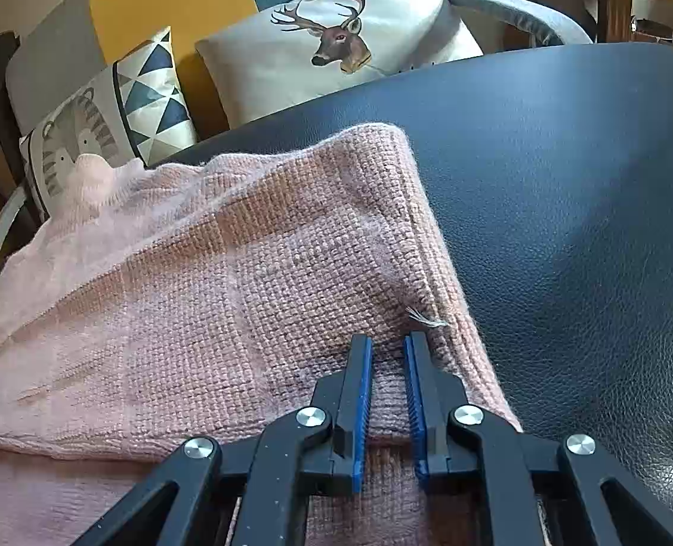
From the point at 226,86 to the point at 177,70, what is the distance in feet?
0.575

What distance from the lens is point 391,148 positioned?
0.158 meters

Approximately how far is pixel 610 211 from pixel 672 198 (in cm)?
4.5

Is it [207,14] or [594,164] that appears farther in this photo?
[207,14]

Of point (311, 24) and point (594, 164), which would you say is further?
point (311, 24)

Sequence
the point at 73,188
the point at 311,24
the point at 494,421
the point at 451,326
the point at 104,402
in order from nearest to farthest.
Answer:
the point at 494,421
the point at 451,326
the point at 104,402
the point at 73,188
the point at 311,24

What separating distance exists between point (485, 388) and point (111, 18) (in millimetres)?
959

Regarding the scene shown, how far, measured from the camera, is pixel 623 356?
9.9cm

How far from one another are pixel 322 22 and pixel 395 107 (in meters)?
0.439

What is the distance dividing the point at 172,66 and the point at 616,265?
815 mm

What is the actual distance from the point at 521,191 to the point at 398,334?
10.4 centimetres

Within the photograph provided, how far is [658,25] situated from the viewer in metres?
0.542

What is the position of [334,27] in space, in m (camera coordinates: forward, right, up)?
(0.537, -0.017, 0.429)

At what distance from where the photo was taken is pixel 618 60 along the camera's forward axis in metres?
0.225

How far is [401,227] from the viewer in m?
0.135

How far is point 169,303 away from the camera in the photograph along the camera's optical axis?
159 millimetres

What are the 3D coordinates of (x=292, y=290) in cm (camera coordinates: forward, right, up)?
(14.0, -1.7, -0.7)

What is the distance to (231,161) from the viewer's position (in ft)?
0.722

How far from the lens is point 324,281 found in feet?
0.450

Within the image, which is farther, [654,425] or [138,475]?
[138,475]

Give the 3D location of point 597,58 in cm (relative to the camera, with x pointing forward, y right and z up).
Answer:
(23.4, 24.1, 20.3)

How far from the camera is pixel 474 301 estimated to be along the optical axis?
0.447 feet

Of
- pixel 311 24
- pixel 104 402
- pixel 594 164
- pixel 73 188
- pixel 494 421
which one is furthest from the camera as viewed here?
pixel 311 24
